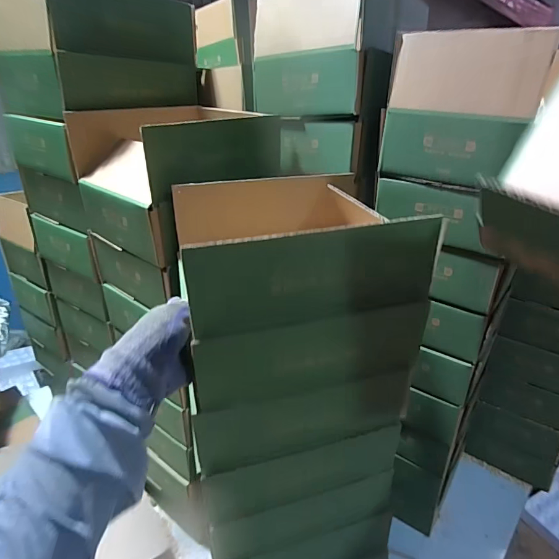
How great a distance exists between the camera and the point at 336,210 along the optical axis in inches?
20.25

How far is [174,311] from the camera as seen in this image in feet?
1.128

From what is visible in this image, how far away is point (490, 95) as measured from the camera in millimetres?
434

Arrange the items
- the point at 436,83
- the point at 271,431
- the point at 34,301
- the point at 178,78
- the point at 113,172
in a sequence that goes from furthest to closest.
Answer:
the point at 34,301
the point at 178,78
the point at 113,172
the point at 436,83
the point at 271,431

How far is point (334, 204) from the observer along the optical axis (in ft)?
1.681

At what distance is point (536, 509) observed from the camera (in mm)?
1574

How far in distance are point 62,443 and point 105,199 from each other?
359 mm

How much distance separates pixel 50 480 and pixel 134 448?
0.170 feet

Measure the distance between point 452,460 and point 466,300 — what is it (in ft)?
1.065

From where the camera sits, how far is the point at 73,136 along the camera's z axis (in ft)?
1.811

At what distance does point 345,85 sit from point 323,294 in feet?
1.124

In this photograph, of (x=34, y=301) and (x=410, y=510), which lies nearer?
(x=410, y=510)

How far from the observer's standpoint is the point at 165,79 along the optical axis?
2.106 feet

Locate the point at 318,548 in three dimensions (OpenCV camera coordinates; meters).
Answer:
(0.057, 0.384, 0.547)

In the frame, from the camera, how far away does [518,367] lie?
803 millimetres

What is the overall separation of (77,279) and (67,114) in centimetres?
31.0

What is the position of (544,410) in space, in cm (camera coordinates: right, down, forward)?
(57.0, 28.1, 79.0)

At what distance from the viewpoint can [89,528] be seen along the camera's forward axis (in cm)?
25.5

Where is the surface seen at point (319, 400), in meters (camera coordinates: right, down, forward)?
(0.044, 0.130, 0.409)

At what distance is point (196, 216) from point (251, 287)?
191 mm

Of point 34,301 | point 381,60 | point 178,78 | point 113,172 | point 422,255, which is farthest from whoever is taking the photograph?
point 34,301

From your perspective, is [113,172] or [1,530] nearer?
[1,530]

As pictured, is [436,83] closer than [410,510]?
Yes
